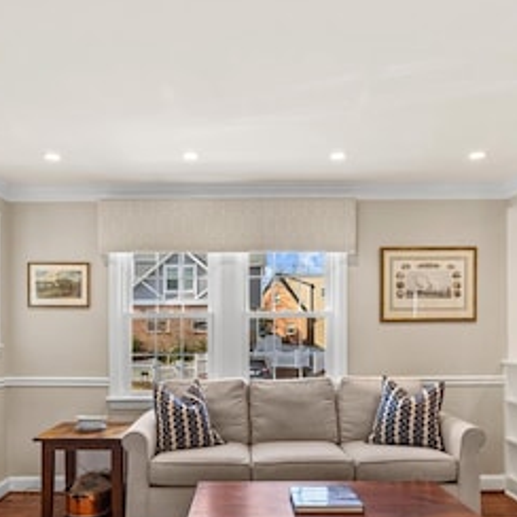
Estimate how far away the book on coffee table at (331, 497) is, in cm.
275.6
